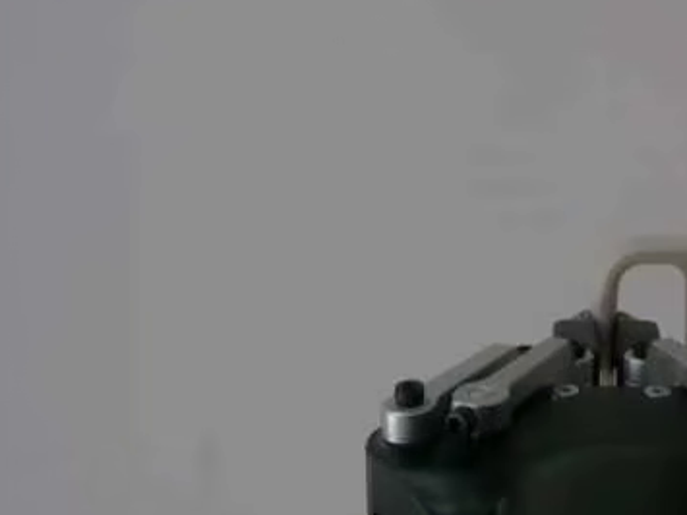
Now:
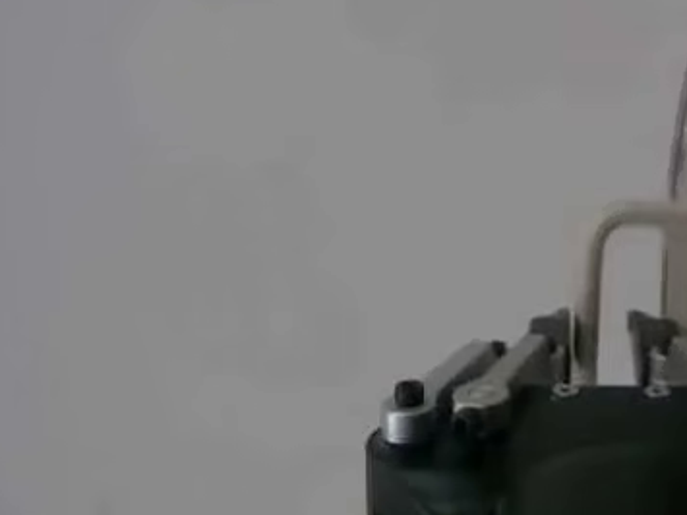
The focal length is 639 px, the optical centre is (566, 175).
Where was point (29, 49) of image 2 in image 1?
[118, 32]
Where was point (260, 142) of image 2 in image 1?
[337, 109]
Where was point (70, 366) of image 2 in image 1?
[174, 333]
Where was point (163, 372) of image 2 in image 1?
[259, 337]
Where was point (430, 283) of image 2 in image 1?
[510, 241]
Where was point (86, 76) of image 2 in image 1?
[171, 55]
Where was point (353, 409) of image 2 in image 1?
[441, 367]
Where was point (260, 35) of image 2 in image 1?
[331, 5]
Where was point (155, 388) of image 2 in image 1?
[253, 352]
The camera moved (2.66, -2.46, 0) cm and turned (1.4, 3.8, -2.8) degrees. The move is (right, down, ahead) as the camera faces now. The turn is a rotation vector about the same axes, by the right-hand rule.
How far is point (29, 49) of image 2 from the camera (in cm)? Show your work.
Same point in image 1: (118, 32)
Lens distortion: too large to triangulate
Depth ≈ 49.1 cm
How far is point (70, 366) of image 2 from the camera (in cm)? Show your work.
Same point in image 1: (174, 333)
Lens distortion: too large to triangulate
Depth ≈ 49.4 cm
